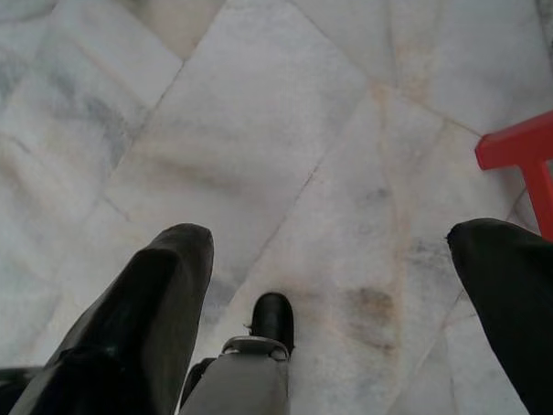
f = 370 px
What's the camera depth reading for the spot at pixel (399, 312)?
24.9 inches
What depth would a depth sensor at the camera report for the red chair leg near (535, 167)?
19.7 inches
I need to know which of the spot at pixel (45, 41) and the spot at pixel (207, 263) is farther from the camera.
the spot at pixel (45, 41)
The spot at pixel (9, 272) — depth?
28.5 inches
Could you estimate how far the spot at pixel (185, 124) is from the camera?
27.5 inches
